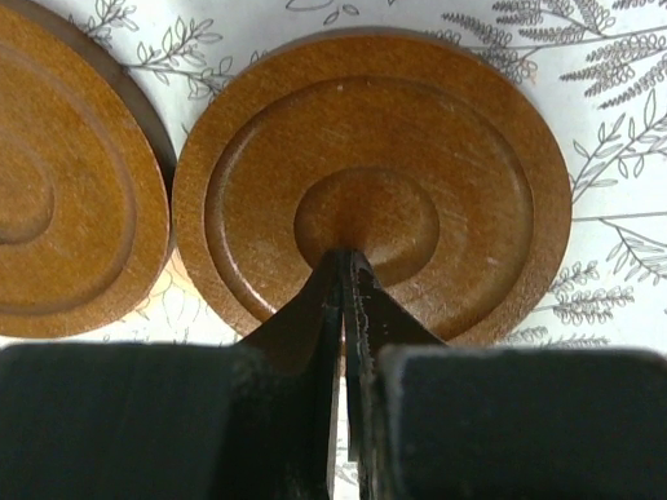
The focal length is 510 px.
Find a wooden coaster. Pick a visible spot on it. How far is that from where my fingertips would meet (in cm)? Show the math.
Where the fingertips would meet: pixel (344, 259), depth ≈ 14.9 cm
Wooden coaster: pixel (384, 145), depth ≈ 13.4 cm
Forward = object depth − fingertip depth = 13.4 − 14.9 = -1.5 cm
Right of the fingertips ≈ 1.1 cm
Down from the fingertips ≈ -3.2 cm
Straight-line distance = √(forward² + right² + down²) = √((-1.5)² + 1.1² + (-3.2)²) = 3.7 cm
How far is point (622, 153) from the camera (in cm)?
13.9
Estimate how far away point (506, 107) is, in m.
0.13
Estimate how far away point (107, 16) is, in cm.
12.6
